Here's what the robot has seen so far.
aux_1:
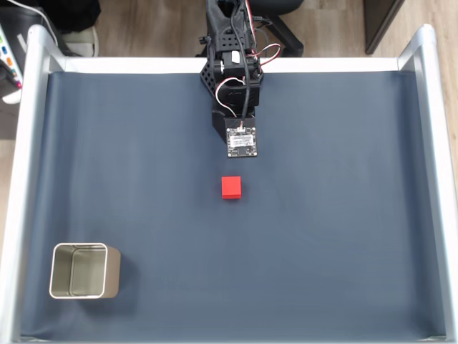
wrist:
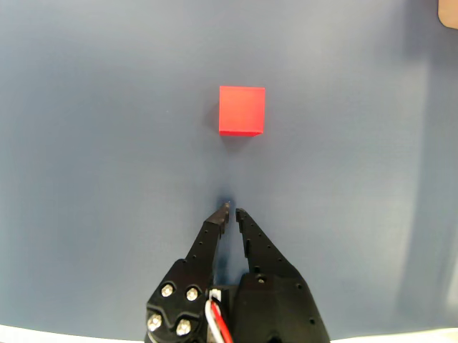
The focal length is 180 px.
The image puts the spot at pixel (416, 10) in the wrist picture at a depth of 15 centimetres.
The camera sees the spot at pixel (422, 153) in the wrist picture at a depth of 15 centimetres.
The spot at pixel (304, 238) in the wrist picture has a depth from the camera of 16 centimetres.
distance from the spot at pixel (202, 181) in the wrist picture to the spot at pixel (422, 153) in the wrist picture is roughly 20 centimetres
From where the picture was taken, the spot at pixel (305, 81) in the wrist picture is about 15 centimetres away.
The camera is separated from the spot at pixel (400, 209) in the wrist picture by 16 centimetres.
